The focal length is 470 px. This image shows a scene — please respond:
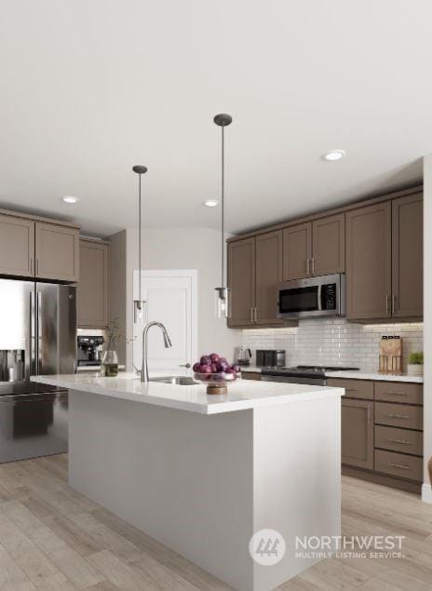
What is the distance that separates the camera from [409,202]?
13.2ft

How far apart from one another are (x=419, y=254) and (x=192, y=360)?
2.85 m

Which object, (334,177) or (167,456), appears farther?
(334,177)

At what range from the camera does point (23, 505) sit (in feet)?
11.0

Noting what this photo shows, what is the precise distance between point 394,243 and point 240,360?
2.44 meters

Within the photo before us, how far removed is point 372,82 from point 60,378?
108 inches

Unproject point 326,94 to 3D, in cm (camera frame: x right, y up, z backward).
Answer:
(62, 114, -263)

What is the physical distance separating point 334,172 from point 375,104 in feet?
3.72

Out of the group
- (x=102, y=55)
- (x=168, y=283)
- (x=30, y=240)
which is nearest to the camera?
(x=102, y=55)

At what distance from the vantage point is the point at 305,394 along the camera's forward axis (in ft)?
7.77

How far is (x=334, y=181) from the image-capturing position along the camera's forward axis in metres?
4.06

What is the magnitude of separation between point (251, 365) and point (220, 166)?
115 inches

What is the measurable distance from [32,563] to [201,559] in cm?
90

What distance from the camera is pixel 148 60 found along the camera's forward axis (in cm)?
232

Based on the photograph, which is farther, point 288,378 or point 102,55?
point 288,378

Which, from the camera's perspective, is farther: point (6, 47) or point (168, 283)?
point (168, 283)

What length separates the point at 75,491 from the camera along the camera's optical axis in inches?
143

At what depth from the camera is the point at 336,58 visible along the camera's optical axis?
2297 millimetres

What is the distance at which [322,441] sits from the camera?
2.56 meters

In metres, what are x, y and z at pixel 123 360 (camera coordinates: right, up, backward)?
(-1.13, -0.79, -5.66)

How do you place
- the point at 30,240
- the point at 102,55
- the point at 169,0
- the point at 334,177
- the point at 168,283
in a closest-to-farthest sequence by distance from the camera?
the point at 169,0
the point at 102,55
the point at 334,177
the point at 30,240
the point at 168,283

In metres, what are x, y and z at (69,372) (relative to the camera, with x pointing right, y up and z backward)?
(-1.56, -0.82, -4.94)

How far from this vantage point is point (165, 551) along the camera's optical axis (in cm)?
262
